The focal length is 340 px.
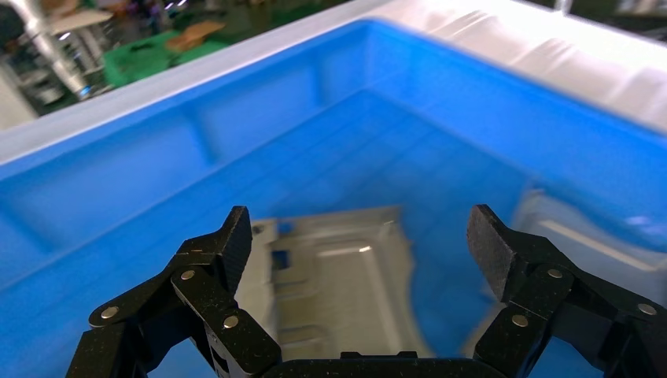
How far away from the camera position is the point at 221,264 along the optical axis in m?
0.119

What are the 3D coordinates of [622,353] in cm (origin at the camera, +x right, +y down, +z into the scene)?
(7.6, 4.2, 9.0)

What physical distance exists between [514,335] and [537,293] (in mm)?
22

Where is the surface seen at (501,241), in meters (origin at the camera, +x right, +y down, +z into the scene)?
(0.063, 0.018, 0.128)

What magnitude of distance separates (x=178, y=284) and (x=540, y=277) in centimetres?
10.7

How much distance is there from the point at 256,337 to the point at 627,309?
9.8cm

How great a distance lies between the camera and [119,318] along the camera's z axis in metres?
0.089

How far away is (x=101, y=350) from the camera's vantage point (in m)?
0.079

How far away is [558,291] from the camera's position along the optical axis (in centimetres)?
9.5

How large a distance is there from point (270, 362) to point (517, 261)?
9.0 cm

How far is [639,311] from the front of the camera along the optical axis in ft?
0.295

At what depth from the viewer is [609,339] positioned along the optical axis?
95 mm

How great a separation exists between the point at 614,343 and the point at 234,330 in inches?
4.07

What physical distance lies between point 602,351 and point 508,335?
1.68 inches

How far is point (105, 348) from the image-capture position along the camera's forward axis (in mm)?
79

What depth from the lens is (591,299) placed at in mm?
99

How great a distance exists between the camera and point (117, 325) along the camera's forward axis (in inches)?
3.38

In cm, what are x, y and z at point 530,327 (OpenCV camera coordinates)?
(4.7, 3.2, 8.1)
